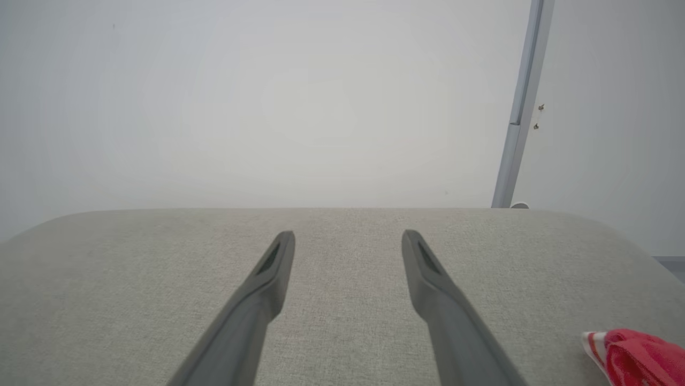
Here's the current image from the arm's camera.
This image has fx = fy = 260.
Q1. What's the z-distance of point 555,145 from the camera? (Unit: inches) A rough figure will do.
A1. 23 inches

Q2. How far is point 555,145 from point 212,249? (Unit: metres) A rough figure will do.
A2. 0.72 metres

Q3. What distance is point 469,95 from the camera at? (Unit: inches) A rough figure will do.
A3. 20 inches

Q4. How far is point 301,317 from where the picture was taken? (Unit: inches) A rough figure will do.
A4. 10 inches

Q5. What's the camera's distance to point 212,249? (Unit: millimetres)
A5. 351 millimetres

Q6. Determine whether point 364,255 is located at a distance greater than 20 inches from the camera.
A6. nope

